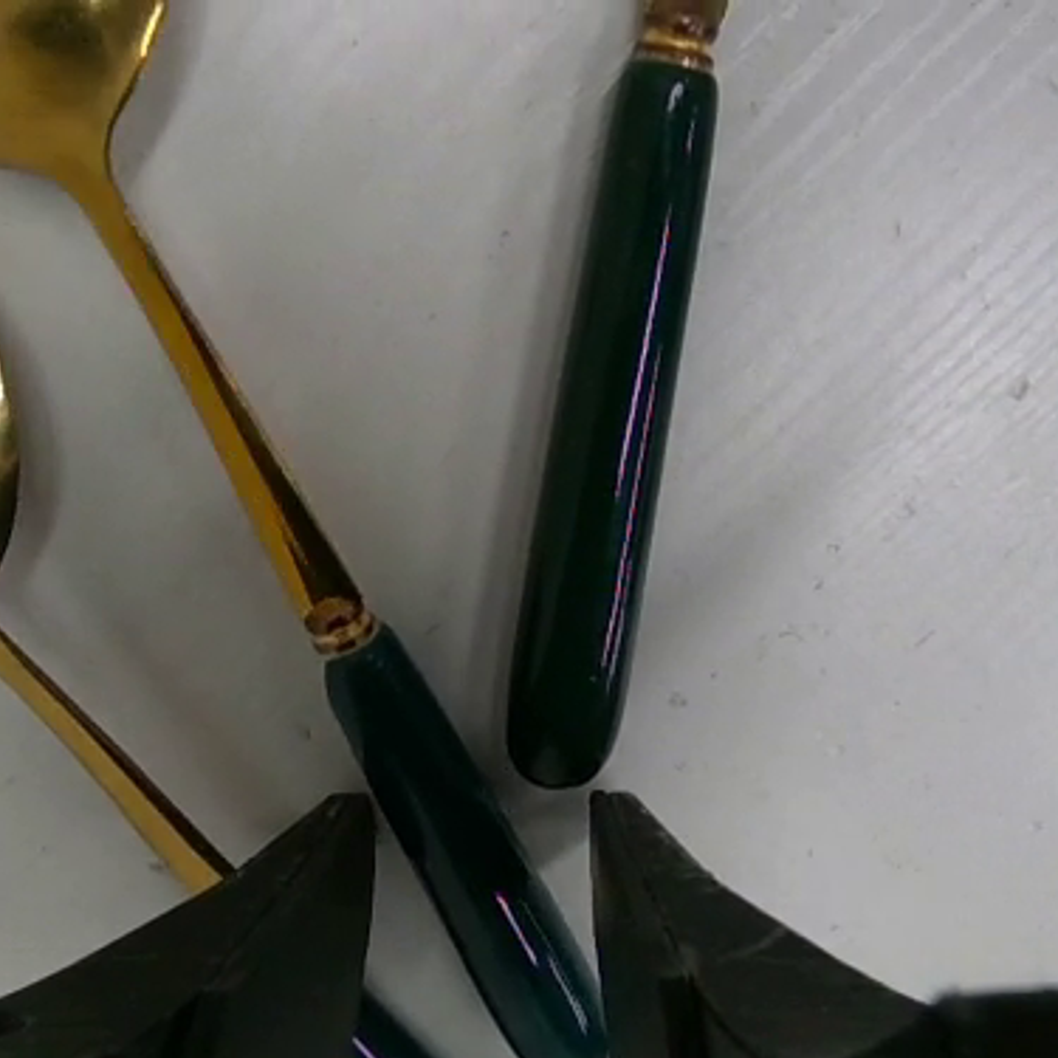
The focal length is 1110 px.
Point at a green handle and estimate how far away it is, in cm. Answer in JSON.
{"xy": [605, 464], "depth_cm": 12.0}
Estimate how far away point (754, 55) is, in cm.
10.8
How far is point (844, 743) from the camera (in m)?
0.150
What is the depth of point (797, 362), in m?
0.123
